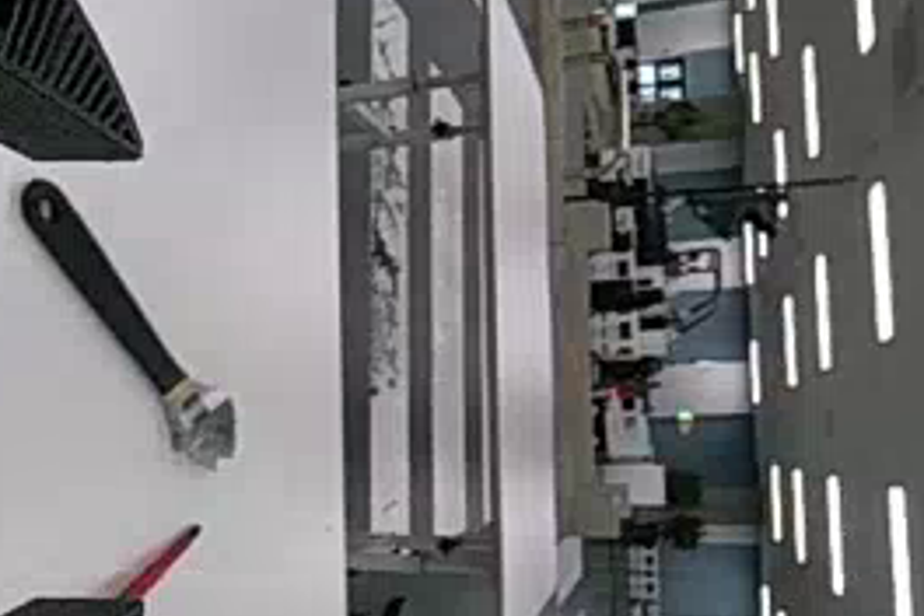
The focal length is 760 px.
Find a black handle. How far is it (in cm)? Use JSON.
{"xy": [50, 215], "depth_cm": 34.3}
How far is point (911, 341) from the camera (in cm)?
543.0
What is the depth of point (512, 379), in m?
1.361
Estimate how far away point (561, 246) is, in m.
6.981
